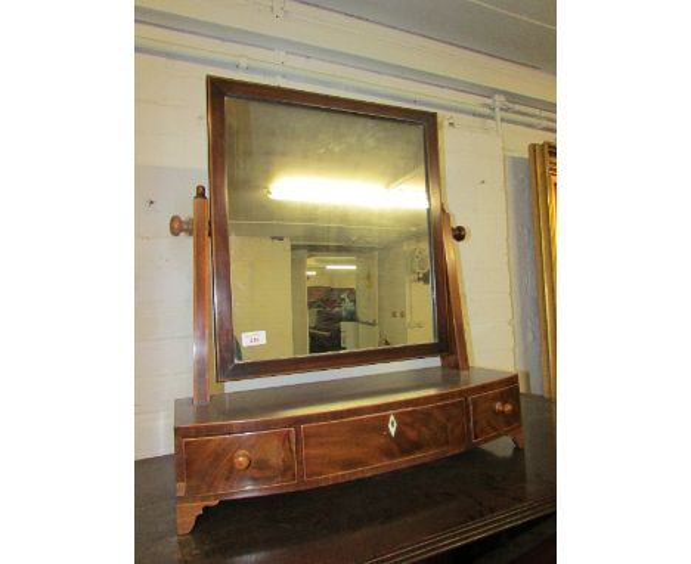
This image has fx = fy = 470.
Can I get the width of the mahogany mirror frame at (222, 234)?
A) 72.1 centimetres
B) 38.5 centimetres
B) 38.5 centimetres
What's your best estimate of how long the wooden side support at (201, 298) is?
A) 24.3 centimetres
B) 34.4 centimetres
B) 34.4 centimetres
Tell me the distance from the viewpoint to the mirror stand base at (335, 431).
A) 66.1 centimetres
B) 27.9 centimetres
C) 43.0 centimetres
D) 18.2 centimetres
A) 66.1 centimetres
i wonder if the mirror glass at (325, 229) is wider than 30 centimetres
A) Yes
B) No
A) Yes
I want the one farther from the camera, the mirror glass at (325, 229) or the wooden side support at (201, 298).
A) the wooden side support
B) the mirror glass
B) the mirror glass
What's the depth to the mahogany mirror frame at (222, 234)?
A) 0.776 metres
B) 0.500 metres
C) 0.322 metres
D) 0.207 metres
A) 0.776 metres
